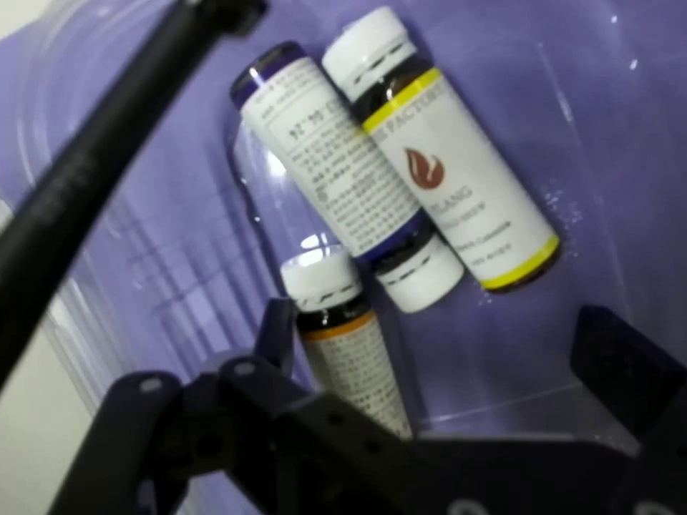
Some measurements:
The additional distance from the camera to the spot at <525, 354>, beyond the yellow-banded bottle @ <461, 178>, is 3.3cm.
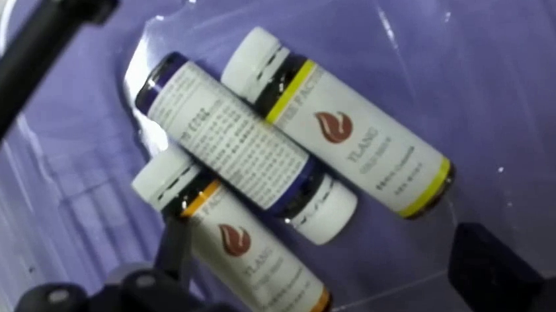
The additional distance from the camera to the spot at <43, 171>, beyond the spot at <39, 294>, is 7.8cm.
